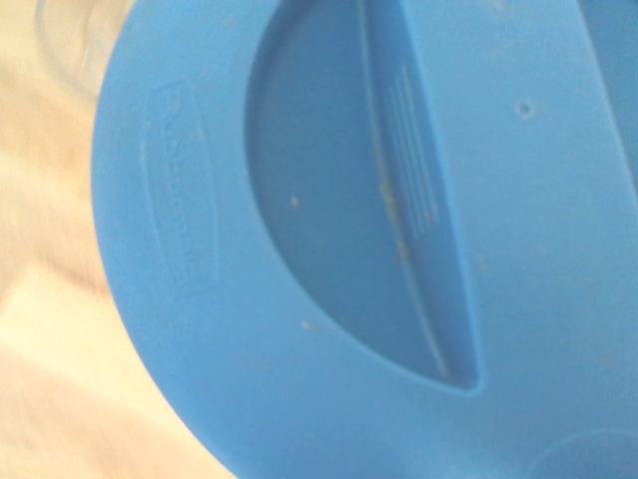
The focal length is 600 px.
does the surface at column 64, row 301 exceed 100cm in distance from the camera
No.
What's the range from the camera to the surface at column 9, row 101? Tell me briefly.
About 40.4cm.
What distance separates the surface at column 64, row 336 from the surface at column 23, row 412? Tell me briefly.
About 5.5cm apart.
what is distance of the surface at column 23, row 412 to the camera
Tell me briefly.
Estimated at 39.9cm.
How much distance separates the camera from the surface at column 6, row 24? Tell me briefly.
It's 40.5cm away.
